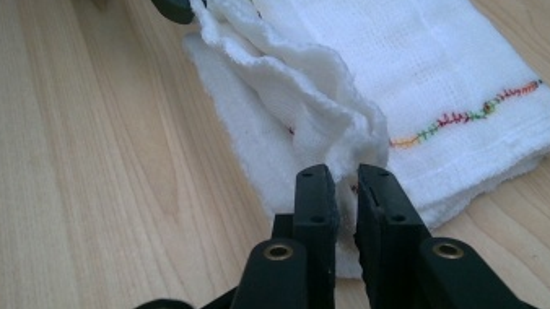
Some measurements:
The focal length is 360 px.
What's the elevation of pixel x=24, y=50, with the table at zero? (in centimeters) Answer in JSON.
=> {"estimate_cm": 0.0}
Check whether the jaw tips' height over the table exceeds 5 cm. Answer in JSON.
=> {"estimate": false}
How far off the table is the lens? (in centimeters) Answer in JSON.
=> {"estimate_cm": 13.2}
